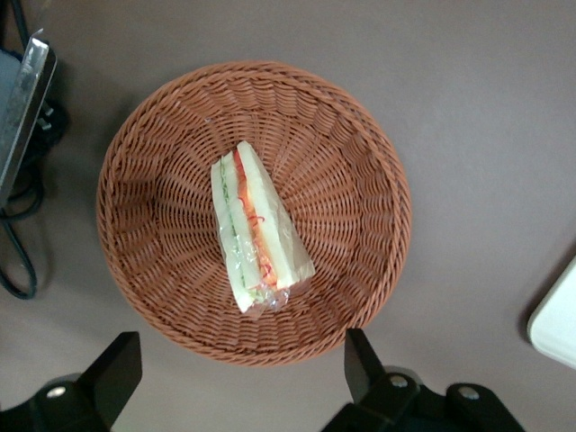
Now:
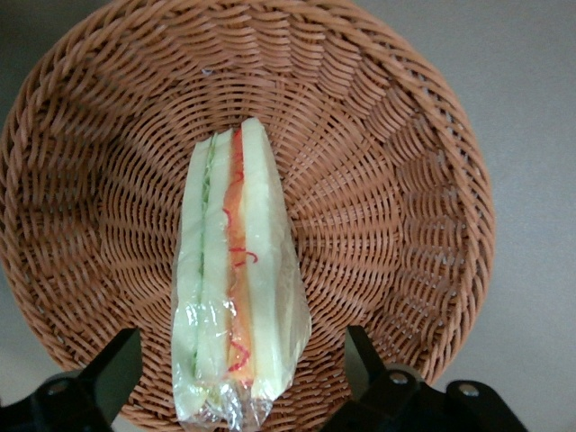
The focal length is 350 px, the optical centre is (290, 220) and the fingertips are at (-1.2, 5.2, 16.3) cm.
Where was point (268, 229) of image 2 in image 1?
[267, 202]
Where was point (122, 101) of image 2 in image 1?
[160, 150]
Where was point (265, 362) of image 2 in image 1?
[281, 269]
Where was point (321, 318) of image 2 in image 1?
[320, 261]
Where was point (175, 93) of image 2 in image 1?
[190, 137]
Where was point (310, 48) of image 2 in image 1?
[266, 92]
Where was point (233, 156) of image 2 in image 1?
[236, 166]
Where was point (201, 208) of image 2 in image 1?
[225, 201]
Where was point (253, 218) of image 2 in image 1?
[256, 198]
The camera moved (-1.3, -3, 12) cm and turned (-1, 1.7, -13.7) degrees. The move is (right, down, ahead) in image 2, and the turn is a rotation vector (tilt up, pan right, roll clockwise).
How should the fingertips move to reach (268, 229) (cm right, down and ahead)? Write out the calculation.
Match in image 1: (267, 202)
Lens distortion: small
Corrected for the turn = (267, 202) rotated by (1, -1.7, 13.7) degrees = (262, 190)
Disparity in y = 190 - 229 = -39 px
Pixels from centre = 190 - 220 = -30 px
Depth = (focal length * move down - pixels from centre * move ahead) / disparity = (350 * (-3) - (-30) * 12) / (-39) = (-1050 - (-360)) / (-39) = -690 / (-39) = 17.7 cm
Right of the camera = (x - centre x) * depth / focal length = (268 - 290) * 17.7 / 350 = -1.1 cm
Down from the camera = (y - centre y) * depth / focal length = (229 - 220) * 17.7 / 350 = 0.5 cm
From the fingertips = (right, down, depth) - fingertips = (-1.1, 0.5, 17.7) - (-1.2, 5.2, 16.3) = (0.1, -4.7, 1.4) cm
Between the fingers? no
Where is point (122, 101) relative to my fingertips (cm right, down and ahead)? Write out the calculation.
Match in image 1: (160, 150)
Lens distortion: small
Corrected for the turn = (160, 150) rotated by (1, -1.7, 13.7) degrees = (169, 112)
Disparity in x = 169 - 122 = 47 px
Pixels from centre = 169 - 290 = -121 px
Depth = (focal length * move right - pixels from centre * move ahead) / disparity = (350 * (-1.3) - (-121) * 12) / 47 = (-455 - (-1452)) / 47 = 997 / 47 = 21.2 cm
Right of the camera = (x - centre x) * depth / focal length = (122 - 290) * 21.2 / 350 = -10.2 cm
Down from the camera = (y - centre y) * depth / focal length = (101 - 220) * 21.2 / 350 = -7.2 cm
From the fingertips = (right, down, depth) - fingertips = (-10.2, -7.2, 21.2) - (-1.2, 5.2, 16.3) = (-9.0, -12.4, 4.9) cm
Between the fingers? no
